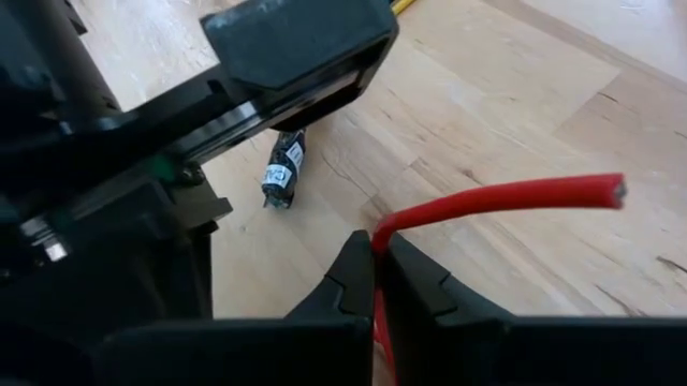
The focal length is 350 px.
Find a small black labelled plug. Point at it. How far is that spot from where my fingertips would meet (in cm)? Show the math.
Where the fingertips would meet: at (376, 250), depth ≈ 10.9 cm
Small black labelled plug: at (281, 172), depth ≈ 14.6 cm
Ahead = object depth - fingertip depth = 14.6 - 10.9 = 3.7 cm
Right of the fingertips ≈ -3.6 cm
Down from the fingertips ≈ -2.6 cm
Straight-line distance = sqrt(ahead^2 + right^2 + down^2) = sqrt(3.7^2 + (-3.6)^2 + (-2.6)^2) = 5.8 cm
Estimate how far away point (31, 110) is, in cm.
6.5
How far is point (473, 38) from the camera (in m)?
0.18
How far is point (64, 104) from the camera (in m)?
0.07
